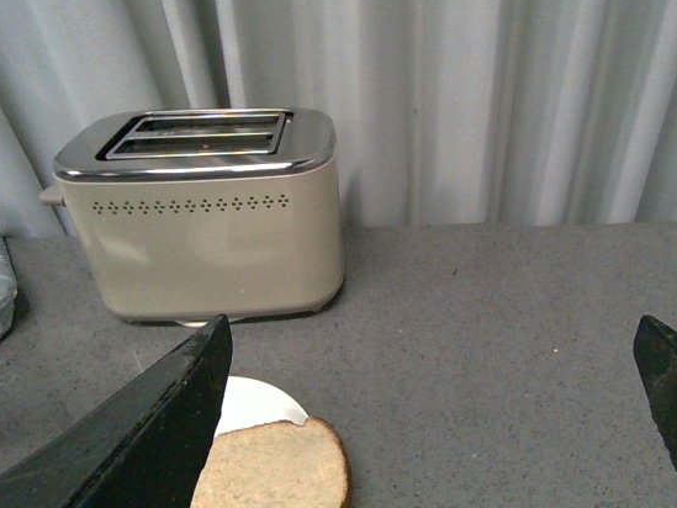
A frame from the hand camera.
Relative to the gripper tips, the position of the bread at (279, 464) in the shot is lower.
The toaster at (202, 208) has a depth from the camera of 43.0 cm.
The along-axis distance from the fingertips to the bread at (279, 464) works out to 14.0 cm.
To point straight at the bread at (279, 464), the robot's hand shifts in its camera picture down.
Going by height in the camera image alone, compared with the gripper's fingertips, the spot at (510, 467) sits lower.
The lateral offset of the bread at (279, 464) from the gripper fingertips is 8.4 cm left.
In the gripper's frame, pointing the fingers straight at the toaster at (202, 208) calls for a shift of 16.7 cm left and 13.9 cm down.
